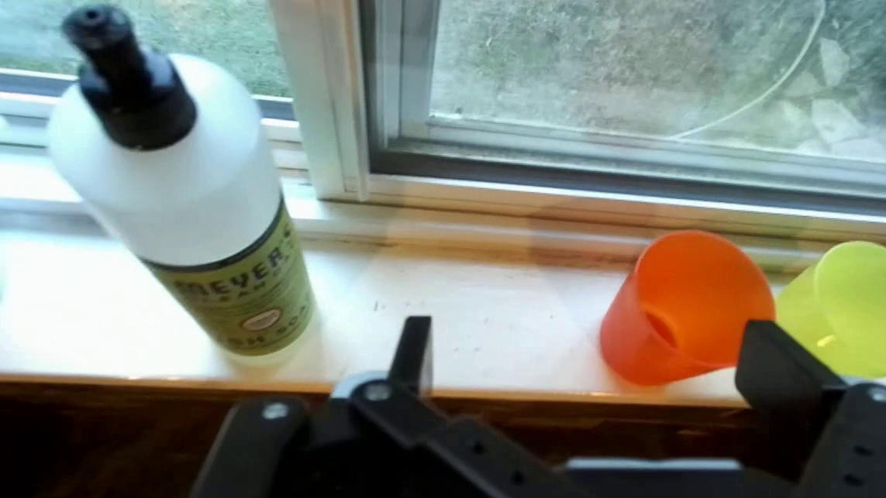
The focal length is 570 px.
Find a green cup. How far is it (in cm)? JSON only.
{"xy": [867, 310], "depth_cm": 33.7}
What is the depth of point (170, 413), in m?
0.585
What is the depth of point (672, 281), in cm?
35.2
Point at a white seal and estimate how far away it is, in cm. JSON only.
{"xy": [480, 333], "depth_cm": 36.1}
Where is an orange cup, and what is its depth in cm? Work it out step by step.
Pixel: (684, 307)
Opposite edges: (629, 382), (738, 247)
Span in pixels = √((738 − 629)² + (382 − 247)²) = 174 px
Physical span ≈ 10.3 cm
Distance from the camera = focal length × physical span ÷ span in pixels = 570 × 10.3 ÷ 174 = 33.7 cm
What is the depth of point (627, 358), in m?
0.337
